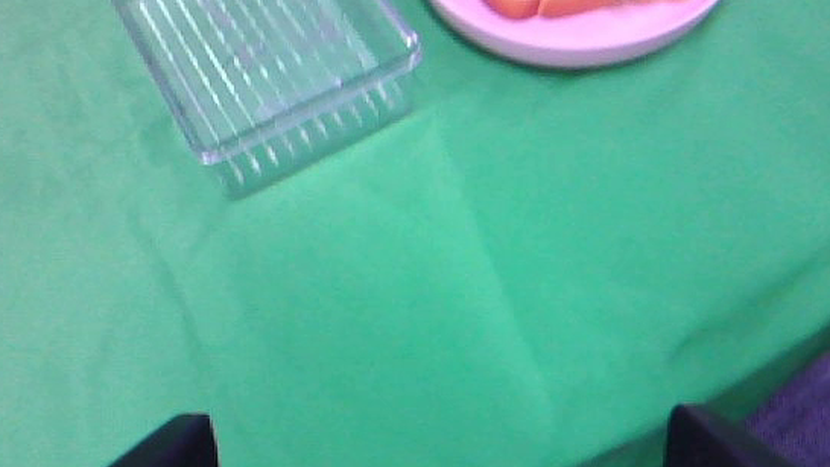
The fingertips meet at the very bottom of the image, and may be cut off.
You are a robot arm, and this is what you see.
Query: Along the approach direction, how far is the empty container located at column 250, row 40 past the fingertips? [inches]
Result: Around 15.6in forward.
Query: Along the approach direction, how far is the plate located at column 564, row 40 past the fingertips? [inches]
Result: Around 14.9in forward.
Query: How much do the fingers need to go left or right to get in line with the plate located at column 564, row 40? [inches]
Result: That's 3.3in to the right.
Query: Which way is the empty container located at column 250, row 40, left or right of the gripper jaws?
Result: That's left.
